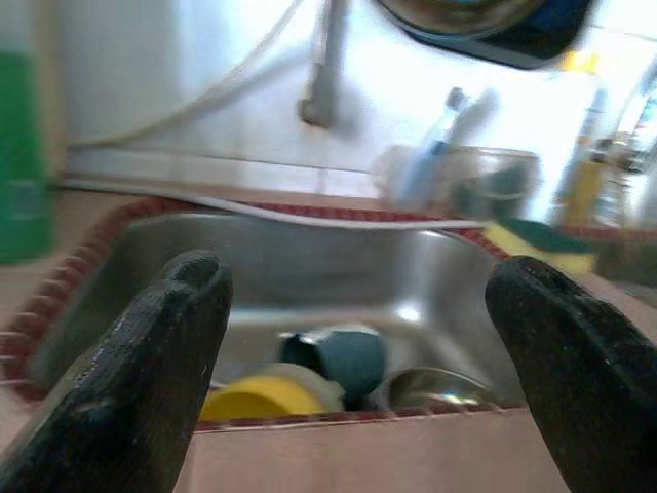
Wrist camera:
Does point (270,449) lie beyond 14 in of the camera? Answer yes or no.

No

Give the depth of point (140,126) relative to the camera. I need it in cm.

47.7 cm

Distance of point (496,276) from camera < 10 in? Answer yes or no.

Yes

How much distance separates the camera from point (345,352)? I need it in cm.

38.0 cm

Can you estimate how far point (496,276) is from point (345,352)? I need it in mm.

296 mm

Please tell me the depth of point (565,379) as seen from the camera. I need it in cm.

7.3 cm

